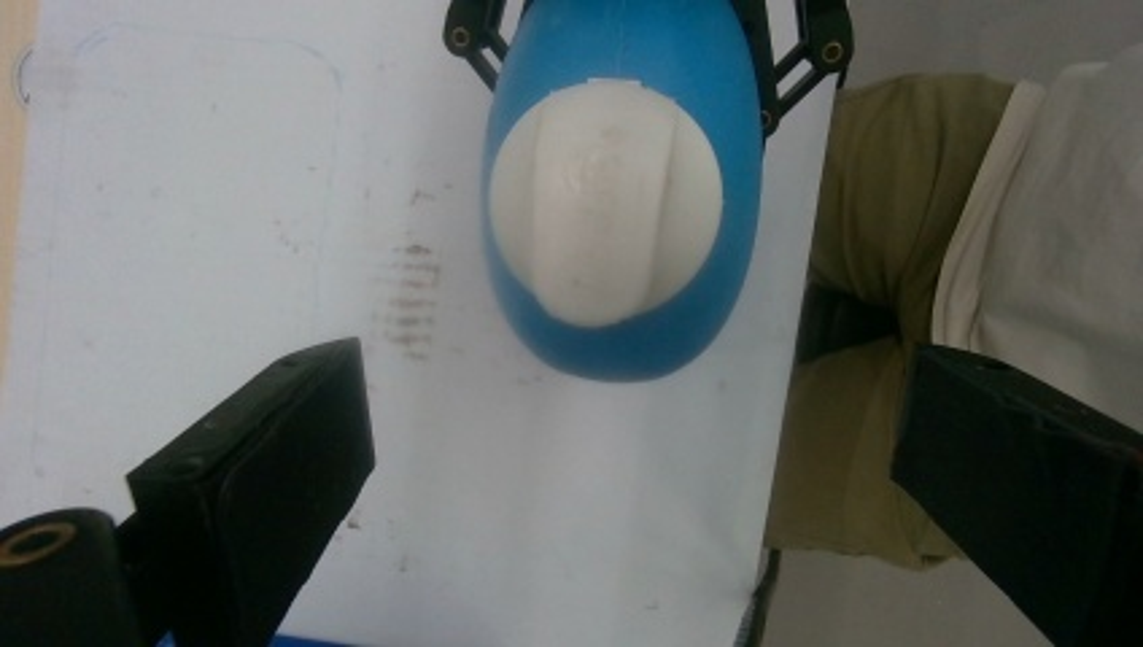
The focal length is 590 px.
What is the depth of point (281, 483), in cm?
7.2
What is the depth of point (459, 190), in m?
0.365
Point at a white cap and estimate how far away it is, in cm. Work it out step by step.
Location: (607, 203)
Endpoints: (516, 273), (694, 124)
Apparent size = √((694 - 516)² + (273 - 124)²) = 232 px
Physical size ≈ 3.1 cm
Distance = focal length × physical size / apparent size = 590 × 3.1 / 232 = 7.9 cm
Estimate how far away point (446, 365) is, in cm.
37.0
